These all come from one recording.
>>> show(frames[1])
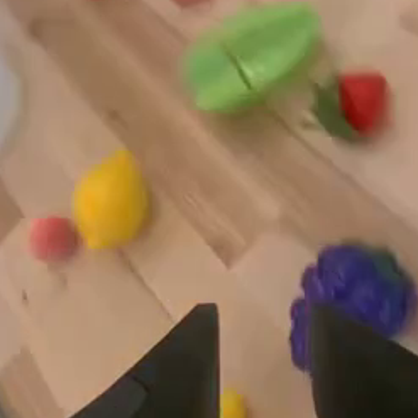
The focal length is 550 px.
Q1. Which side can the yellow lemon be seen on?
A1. Left

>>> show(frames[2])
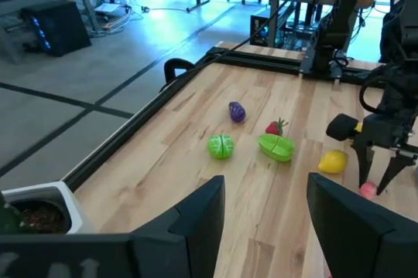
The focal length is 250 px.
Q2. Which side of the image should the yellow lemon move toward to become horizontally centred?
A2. Left

